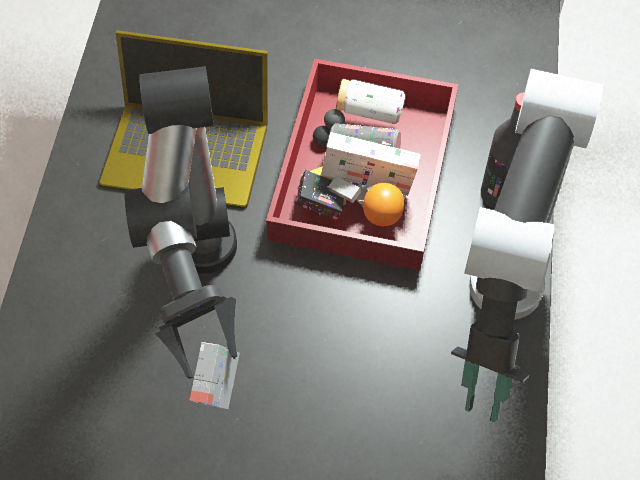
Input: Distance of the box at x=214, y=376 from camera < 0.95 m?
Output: No.
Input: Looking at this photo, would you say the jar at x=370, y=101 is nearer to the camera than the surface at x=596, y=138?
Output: Yes.
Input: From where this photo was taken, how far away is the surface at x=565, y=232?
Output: 2.85 m.
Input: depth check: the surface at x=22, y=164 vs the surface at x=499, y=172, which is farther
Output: The surface at x=22, y=164.
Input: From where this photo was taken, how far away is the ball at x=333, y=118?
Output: 2.09 m.
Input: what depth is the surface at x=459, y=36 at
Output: 2.29 m.
